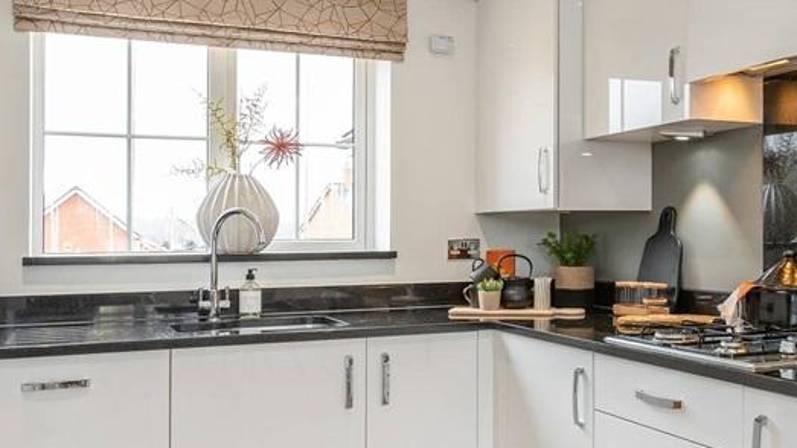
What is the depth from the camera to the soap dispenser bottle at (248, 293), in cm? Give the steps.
Edges: (250, 268), (250, 317)
Real span across the line of sight ≈ 17.9 cm
Span in pixels = 317 - 268 = 49 px
Focal length ≈ 890 px
Depth = focal length × real span / span in pixels = 890 × 17.9 / 49 = 325.1 cm
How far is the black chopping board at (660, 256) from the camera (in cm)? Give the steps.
Edges: (669, 205), (670, 307)
Real span across the line of sight ≈ 38.1 cm
Span in pixels = √((670 - 669)² + (307 - 205)²) = 102 px
Depth = focal length × real span / span in pixels = 890 × 38.1 / 102 = 332.4 cm
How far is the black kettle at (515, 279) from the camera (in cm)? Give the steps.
Edges: (515, 251), (515, 308)
Real span across the line of sight ≈ 21.8 cm
Span in pixels = 308 - 251 = 57 px
Depth = focal length × real span / span in pixels = 890 × 21.8 / 57 = 340.4 cm
